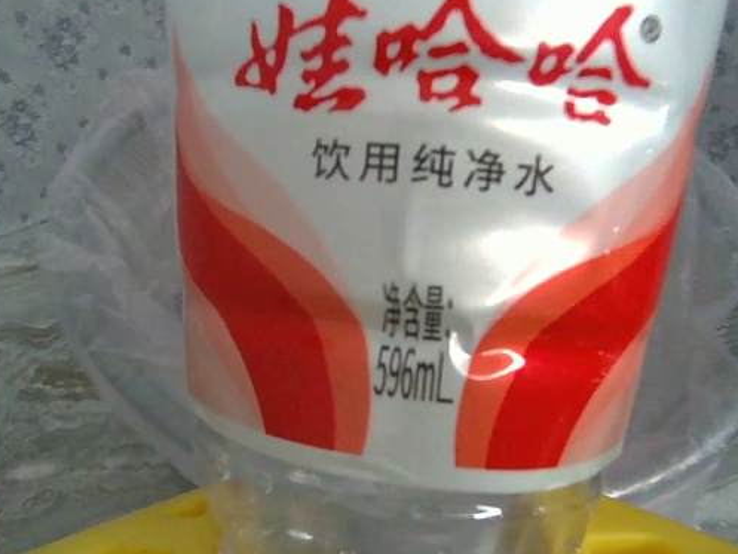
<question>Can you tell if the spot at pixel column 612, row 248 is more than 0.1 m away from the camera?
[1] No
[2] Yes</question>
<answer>1</answer>
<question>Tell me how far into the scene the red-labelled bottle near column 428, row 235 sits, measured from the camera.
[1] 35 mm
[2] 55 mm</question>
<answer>2</answer>
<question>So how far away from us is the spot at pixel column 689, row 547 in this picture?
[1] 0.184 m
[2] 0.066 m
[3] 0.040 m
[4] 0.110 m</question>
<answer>2</answer>
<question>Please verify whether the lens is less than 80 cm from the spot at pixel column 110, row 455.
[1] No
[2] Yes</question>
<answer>2</answer>
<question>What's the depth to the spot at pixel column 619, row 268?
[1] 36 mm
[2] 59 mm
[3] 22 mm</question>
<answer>2</answer>
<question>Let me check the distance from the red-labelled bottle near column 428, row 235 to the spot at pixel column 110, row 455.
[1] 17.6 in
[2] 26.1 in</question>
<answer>1</answer>
